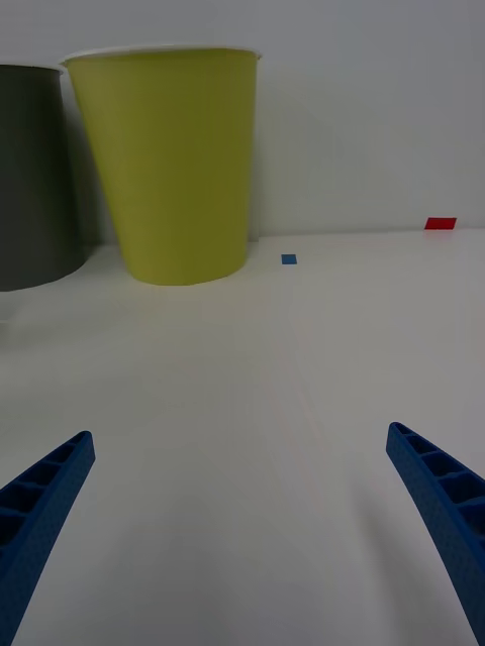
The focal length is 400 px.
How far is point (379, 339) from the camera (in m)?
0.340
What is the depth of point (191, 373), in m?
0.309
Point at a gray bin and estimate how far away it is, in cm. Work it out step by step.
Position in the image: (39, 232)
Opposite edges: (42, 68), (42, 283)
Span in the image = 283 - 68 = 215 px
Physical span ≈ 23.4 cm
Distance = focal length · physical span / span in the image = 400 · 23.4 / 215 = 43.5 cm
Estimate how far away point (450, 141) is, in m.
0.545
